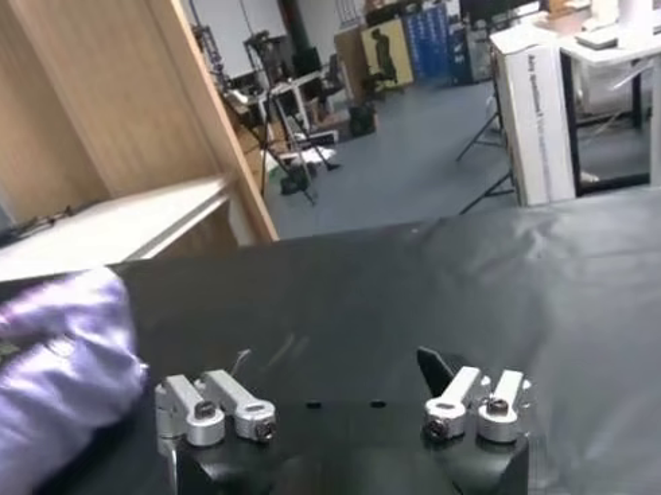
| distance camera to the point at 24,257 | 114.9 cm. |
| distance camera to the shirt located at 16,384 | 29.0 cm. |
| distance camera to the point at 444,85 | 606.3 cm. |
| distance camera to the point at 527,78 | 105.9 cm. |
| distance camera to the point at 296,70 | 519.1 cm. |
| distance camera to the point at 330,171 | 412.0 cm. |
